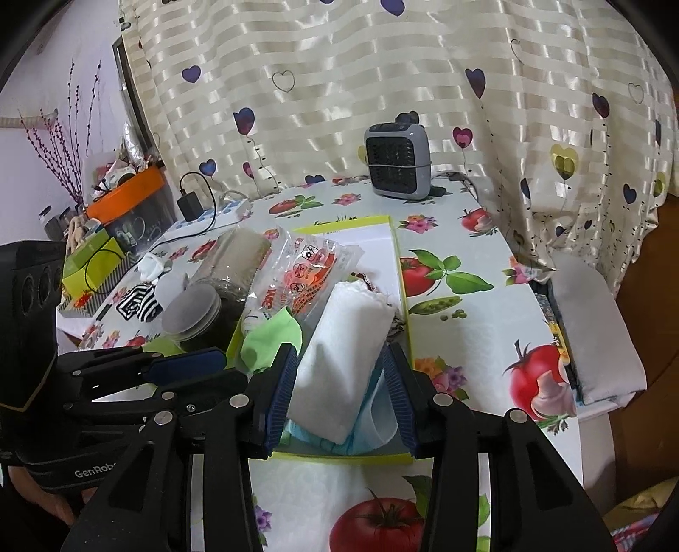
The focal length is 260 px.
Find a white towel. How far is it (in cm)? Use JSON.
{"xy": [347, 340], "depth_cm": 15.8}
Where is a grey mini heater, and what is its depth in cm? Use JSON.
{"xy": [397, 148], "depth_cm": 36.5}
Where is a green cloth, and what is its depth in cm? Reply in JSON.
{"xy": [281, 328], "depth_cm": 18.1}
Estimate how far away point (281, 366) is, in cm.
9.9
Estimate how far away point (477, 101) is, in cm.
35.9
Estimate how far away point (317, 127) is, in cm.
48.5
